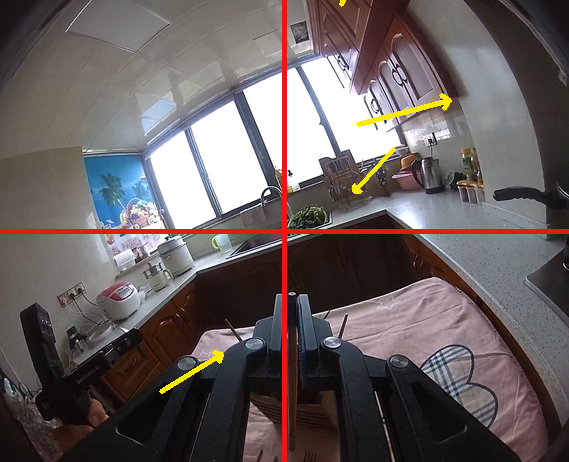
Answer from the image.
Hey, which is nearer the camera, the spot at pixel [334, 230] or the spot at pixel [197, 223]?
spot at pixel [334, 230]
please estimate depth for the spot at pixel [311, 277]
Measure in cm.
144
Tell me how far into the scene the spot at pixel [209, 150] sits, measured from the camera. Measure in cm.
204
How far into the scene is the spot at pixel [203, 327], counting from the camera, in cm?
145
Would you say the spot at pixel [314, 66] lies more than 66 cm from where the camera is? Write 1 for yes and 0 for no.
1
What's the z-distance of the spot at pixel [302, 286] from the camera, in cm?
147
